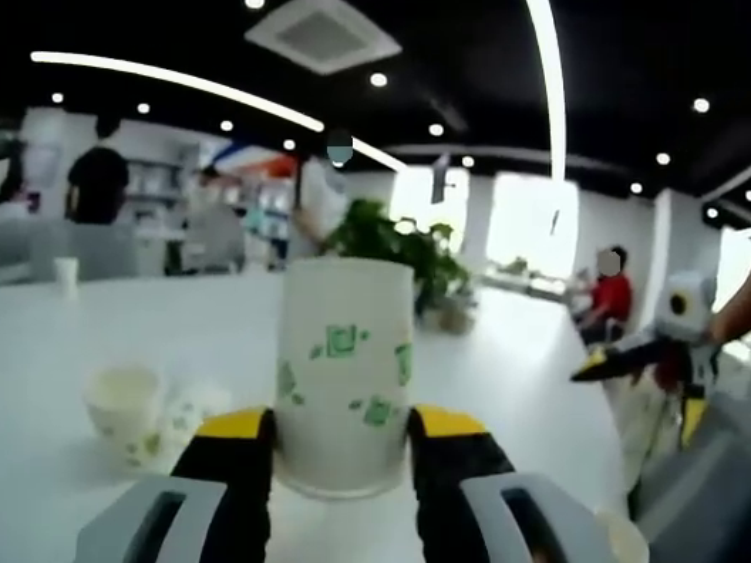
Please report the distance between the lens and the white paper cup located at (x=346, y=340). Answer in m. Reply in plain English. The white paper cup located at (x=346, y=340) lies at roughly 0.095 meters from the camera.
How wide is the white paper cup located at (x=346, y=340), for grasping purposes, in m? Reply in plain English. The real-world width of the white paper cup located at (x=346, y=340) is close to 0.046 meters.
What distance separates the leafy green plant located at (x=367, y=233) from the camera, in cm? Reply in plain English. Seen from the camera, the leafy green plant located at (x=367, y=233) lies at a depth of 68.6 centimeters.
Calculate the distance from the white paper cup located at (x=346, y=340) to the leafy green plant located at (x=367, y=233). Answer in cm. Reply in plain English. The distance from the white paper cup located at (x=346, y=340) to the leafy green plant located at (x=367, y=233) is 60.9 centimeters.
